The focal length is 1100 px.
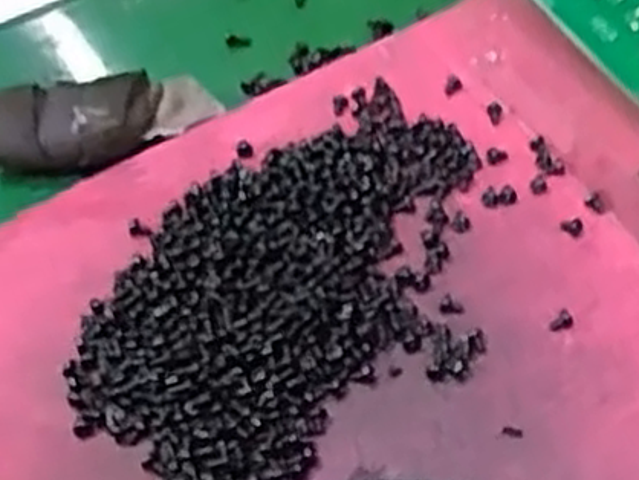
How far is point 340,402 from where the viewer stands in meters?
0.29

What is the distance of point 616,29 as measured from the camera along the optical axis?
0.34 m

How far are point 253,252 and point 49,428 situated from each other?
7.0 centimetres

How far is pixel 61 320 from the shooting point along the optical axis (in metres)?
0.32

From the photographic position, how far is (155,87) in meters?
0.36

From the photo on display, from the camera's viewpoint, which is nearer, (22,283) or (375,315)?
(375,315)

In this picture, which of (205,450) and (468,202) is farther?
(468,202)

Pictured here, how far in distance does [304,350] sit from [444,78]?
0.361 feet

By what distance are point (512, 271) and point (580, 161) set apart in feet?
0.15

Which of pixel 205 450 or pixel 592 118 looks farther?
pixel 592 118

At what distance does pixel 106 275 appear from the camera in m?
0.33

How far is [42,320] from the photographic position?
32.1cm

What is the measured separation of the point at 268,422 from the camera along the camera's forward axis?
0.925ft

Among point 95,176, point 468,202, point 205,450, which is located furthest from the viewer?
point 95,176

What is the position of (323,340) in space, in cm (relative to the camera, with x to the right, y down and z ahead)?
(0.1, 2.6, 29.2)

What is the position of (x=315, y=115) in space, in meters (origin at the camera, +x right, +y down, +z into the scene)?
(-0.001, -0.039, 0.351)

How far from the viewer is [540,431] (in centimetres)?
27.2

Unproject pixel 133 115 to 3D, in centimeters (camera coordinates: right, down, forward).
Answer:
(-5.7, -3.9, 35.7)

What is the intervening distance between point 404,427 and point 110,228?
0.11 m

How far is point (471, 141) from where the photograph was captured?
0.33 meters

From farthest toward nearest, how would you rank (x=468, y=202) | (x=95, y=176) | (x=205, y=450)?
1. (x=95, y=176)
2. (x=468, y=202)
3. (x=205, y=450)

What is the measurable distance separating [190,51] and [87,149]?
2.22 inches

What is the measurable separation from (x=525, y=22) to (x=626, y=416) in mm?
140
